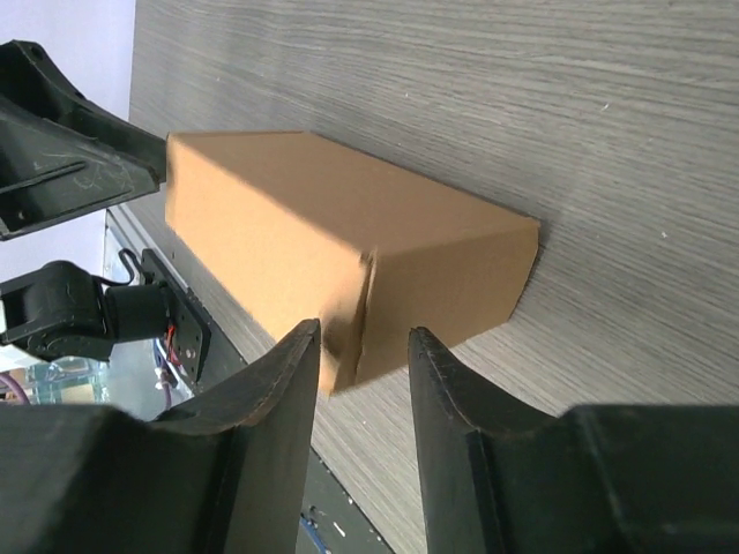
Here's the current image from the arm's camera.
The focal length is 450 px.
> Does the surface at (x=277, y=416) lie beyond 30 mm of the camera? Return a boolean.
true
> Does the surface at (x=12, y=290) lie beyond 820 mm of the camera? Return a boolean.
false
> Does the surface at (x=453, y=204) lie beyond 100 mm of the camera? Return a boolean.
true
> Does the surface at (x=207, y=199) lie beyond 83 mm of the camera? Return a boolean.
true
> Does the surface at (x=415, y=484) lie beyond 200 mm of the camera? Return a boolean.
true
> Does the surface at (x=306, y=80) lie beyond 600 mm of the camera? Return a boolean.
false
